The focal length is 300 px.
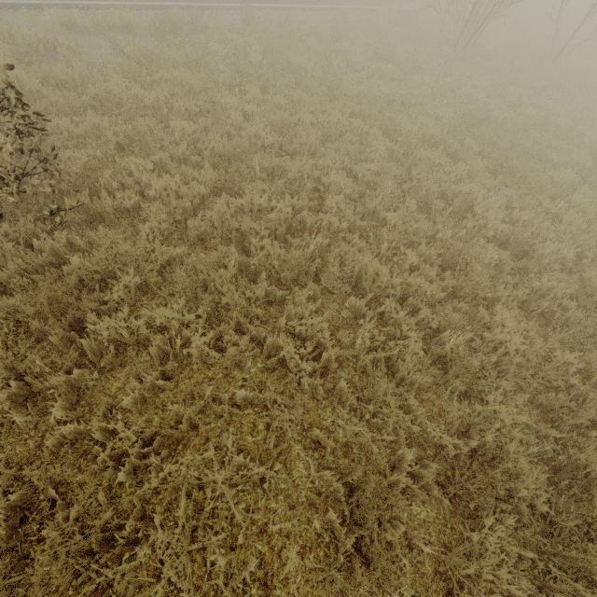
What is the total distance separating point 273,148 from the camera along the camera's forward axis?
610cm

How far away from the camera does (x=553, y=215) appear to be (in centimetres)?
663

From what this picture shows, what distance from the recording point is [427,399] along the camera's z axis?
3730 millimetres

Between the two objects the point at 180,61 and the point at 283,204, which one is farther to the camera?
the point at 180,61

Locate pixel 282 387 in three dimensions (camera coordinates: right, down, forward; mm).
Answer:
(-193, 1052, 3525)

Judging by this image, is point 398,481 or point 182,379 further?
point 182,379

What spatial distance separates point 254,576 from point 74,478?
5.99ft

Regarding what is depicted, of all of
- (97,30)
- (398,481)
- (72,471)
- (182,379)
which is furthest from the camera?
(97,30)

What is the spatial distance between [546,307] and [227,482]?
5.26 meters

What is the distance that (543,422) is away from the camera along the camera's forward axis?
150 inches

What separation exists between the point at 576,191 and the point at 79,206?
10.1 metres

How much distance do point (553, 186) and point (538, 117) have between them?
12.0 feet

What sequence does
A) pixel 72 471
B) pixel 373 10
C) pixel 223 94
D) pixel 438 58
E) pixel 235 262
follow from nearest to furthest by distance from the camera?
pixel 72 471 < pixel 235 262 < pixel 223 94 < pixel 438 58 < pixel 373 10

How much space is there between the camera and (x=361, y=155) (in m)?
6.41

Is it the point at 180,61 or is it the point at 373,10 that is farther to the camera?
the point at 373,10

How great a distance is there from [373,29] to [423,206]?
1275 centimetres

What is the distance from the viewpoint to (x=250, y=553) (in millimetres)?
2615

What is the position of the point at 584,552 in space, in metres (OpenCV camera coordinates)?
(2.61, 2.32, 2.72)

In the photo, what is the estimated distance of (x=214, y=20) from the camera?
9.09 meters

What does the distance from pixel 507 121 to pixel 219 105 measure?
26.9ft

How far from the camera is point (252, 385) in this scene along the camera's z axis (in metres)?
3.48

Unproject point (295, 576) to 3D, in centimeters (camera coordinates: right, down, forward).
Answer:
(-3, 240, 257)

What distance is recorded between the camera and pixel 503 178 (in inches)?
272
